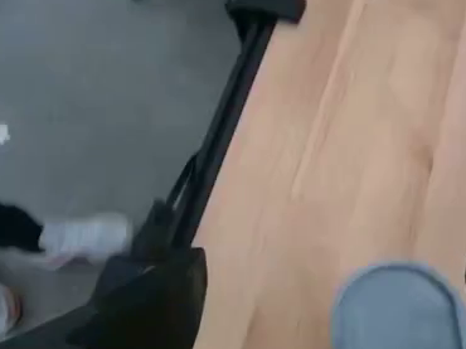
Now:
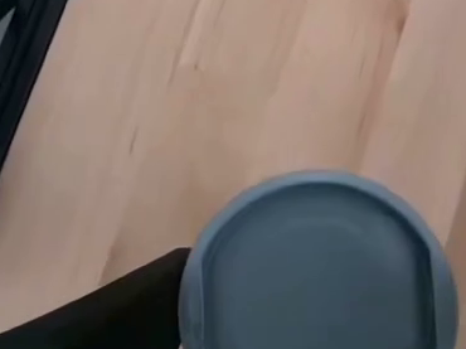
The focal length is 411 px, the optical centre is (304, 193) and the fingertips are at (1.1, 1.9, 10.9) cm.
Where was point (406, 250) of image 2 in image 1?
[443, 297]
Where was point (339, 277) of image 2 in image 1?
[409, 315]
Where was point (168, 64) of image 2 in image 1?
[284, 196]
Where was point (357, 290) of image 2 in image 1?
[419, 321]
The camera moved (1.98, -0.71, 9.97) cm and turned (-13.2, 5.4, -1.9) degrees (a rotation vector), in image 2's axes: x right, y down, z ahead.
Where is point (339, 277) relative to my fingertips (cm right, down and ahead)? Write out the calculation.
Match in image 1: (409, 315)
Lens distortion: small
Without the rotation = (409, 315) rotated by (13.2, -5.4, 1.9) degrees = (363, 218)
Parallax in y = 218 - 277 = -59 px
Pixels from centre = 218 - 193 = 25 px
Depth = (focal length * move down - pixels from centre * move ahead) / parallax = (411 * (-0.71) - 25 * 9.97) / (-59) = (-291.81 - 249.25) / (-59) = -541.06 / (-59) = 9.2 cm
Right of the camera = (x - centre x) * depth / focal length = (339 - 304) * 9.2 / 411 = 0.8 cm
Down from the camera = (y - centre y) * depth / focal length = (277 - 193) * 9.2 / 411 = 1.9 cm
Offset = (right, down, depth) - fingertips = (0.8, 1.9, 9.2) - (1.1, 1.9, 10.9) = (-0.3, 0.0, -1.7) cm
Between the fingers? yes
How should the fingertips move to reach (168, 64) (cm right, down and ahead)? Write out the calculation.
Match in image 1: (284, 196)
Lens distortion: small
Without the rotation = (284, 196) rotated by (13.2, -5.4, 1.9) degrees = (245, 98)
Parallax in x = 245 - 168 = 77 px
Pixels from centre = 245 - 304 = -59 px
Depth = (focal length * move right - pixels from centre * move ahead) / parallax = (411 * 1.98 - (-59) * 9.97) / 77 = (813.78 - (-588.23)) / 77 = 1402.01 / 77 = 18.2 cm
Right of the camera = (x - centre x) * depth / focal length = (168 - 304) * 18.2 / 411 = -6.0 cm
Down from the camera = (y - centre y) * depth / focal length = (64 - 193) * 18.2 / 411 = -5.7 cm
Offset = (right, down, depth) - fingertips = (-6.0, -5.7, 18.2) - (1.1, 1.9, 10.9) = (-7.1, -7.6, 7.3) cm
Between the fingers? no
